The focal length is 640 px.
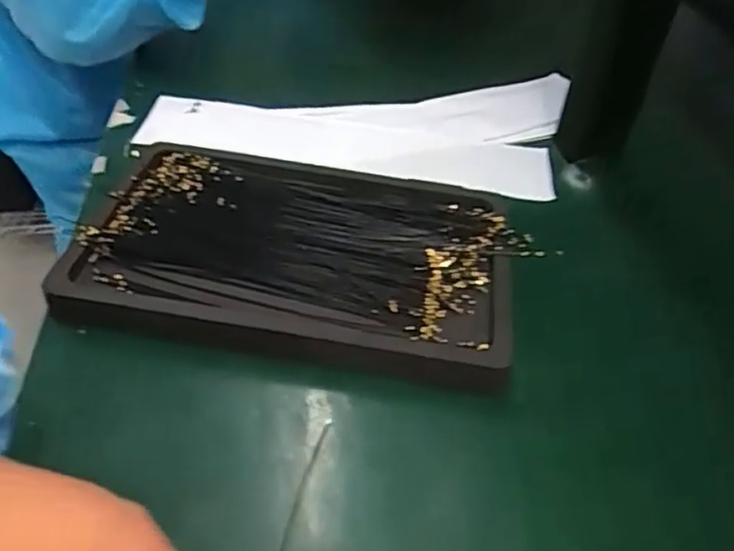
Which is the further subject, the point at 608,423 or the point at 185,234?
the point at 608,423

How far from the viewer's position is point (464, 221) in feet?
1.33

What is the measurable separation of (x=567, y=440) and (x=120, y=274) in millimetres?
399

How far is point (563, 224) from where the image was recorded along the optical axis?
1.526ft

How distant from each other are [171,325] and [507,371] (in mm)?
176

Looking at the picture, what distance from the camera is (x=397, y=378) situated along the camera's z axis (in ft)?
1.10

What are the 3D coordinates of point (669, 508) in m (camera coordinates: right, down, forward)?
(0.260, 0.201, 0.552)

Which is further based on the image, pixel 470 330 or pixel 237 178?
pixel 237 178

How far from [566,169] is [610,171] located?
0.03 metres

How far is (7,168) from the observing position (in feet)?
4.51

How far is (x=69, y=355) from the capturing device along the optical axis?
0.34m

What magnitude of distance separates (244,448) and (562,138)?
349 mm

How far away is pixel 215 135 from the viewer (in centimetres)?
52.3

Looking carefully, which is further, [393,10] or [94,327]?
[393,10]

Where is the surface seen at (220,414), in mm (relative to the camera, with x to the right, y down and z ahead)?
(-72, 68, 314)

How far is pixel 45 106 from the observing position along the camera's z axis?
0.75 metres

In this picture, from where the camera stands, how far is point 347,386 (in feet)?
1.13

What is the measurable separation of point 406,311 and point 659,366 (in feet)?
0.94

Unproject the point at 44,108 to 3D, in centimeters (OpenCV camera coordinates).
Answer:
(-38.0, -19.7, 75.6)

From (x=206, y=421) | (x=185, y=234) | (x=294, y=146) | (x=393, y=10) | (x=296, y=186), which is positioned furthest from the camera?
(x=393, y=10)

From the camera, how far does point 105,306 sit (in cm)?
33.6

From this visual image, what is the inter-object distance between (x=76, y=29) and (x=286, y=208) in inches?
10.39

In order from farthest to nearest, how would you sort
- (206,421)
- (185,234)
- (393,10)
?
(393,10), (185,234), (206,421)
